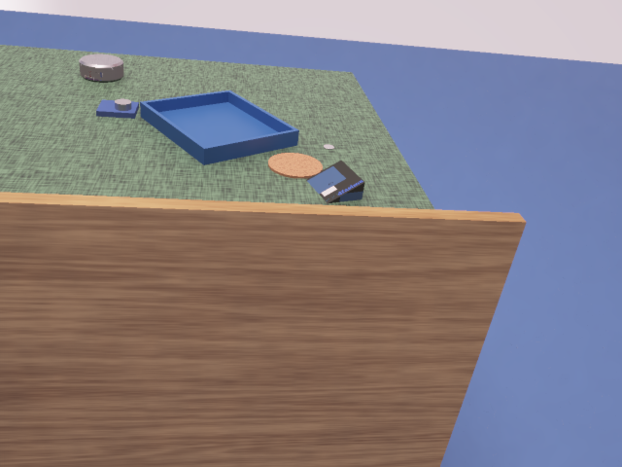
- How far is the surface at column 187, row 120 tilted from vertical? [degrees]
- Around 90°.
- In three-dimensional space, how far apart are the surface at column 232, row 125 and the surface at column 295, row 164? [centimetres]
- Around 18 cm.
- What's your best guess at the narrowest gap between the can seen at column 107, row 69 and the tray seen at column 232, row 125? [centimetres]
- Around 19 cm.
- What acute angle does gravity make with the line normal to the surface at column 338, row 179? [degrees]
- Around 27°.
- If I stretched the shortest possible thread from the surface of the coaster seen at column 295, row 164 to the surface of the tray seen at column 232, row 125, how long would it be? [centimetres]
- Around 2 cm.
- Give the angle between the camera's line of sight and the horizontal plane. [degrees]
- Around 31°.
